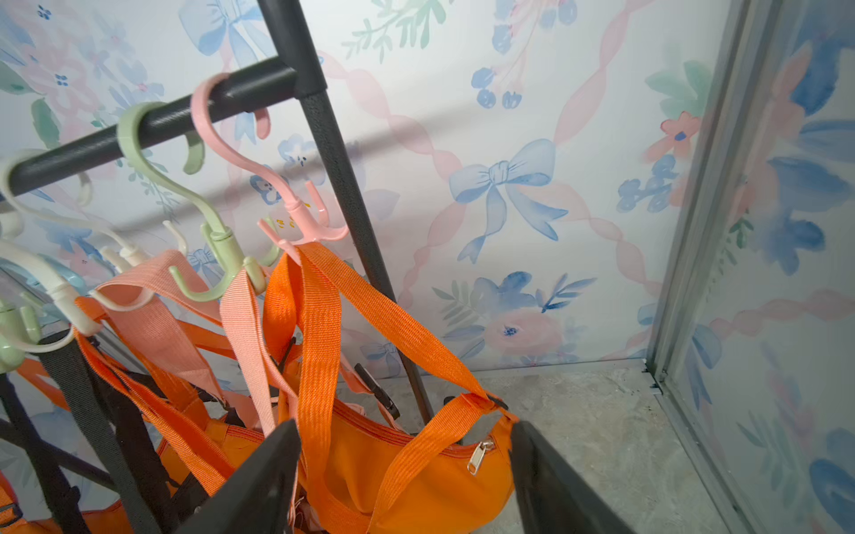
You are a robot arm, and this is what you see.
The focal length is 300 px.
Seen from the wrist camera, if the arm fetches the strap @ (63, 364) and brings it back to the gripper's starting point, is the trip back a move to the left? no
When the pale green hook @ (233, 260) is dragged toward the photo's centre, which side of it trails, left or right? left
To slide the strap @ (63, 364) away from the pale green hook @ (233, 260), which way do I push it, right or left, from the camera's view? left
